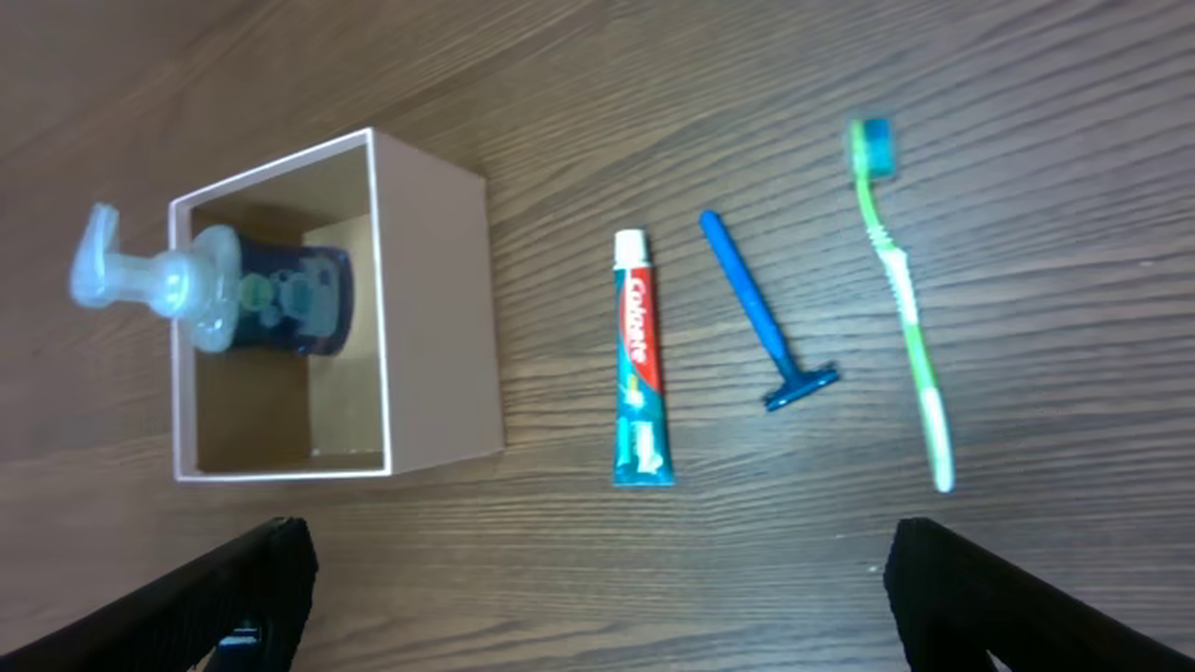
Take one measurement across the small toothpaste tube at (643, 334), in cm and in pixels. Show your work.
True size ≈ 14.6 cm
Edge pixels: (643, 230), (643, 486)
Size in pixels = 486 - 230 = 256 px
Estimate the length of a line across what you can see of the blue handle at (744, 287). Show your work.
True size ≈ 10.3 cm
Edge pixels: (704, 211), (793, 378)
Size in pixels = √((793 - 704)² + (378 - 211)²) = 189 px
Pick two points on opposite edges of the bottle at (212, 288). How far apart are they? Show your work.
True size ≈ 8.1 cm
Edge pixels: (199, 350), (226, 226)
Size in pixels = √((226 - 199)² + (350 - 226)²) = 127 px
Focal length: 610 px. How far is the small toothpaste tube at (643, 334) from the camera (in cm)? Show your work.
Depth = focal length · true size / size in pixels = 610 · 14.6 / 256 = 34.8 cm
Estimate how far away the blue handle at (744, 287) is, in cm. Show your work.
Depth = focal length · true size / size in pixels = 610 · 10.3 / 189 = 33.2 cm
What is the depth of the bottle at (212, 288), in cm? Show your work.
Depth = focal length · true size / size in pixels = 610 · 8.1 / 127 = 38.9 cm
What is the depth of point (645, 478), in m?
0.34
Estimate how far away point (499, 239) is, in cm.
41.2
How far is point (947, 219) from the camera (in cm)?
29.5
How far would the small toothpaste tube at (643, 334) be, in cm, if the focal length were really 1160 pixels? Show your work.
Depth = focal length · true size / size in pixels = 1160 · 14.6 / 256 = 66.2 cm
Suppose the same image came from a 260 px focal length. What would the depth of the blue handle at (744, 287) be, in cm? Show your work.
Depth = focal length · true size / size in pixels = 260 · 10.3 / 189 = 14.2 cm
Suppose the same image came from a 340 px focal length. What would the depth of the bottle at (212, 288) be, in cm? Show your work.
Depth = focal length · true size / size in pixels = 340 · 8.1 / 127 = 21.7 cm
